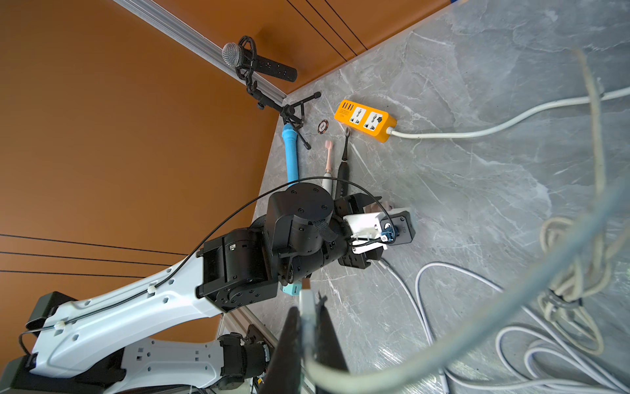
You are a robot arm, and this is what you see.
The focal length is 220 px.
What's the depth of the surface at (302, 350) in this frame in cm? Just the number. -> 7.2
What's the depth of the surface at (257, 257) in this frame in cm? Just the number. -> 27.2
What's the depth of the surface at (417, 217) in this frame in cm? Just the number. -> 36.5
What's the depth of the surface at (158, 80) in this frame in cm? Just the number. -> 66.1
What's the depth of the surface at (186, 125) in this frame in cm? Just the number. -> 71.2
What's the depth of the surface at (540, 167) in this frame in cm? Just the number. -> 27.0
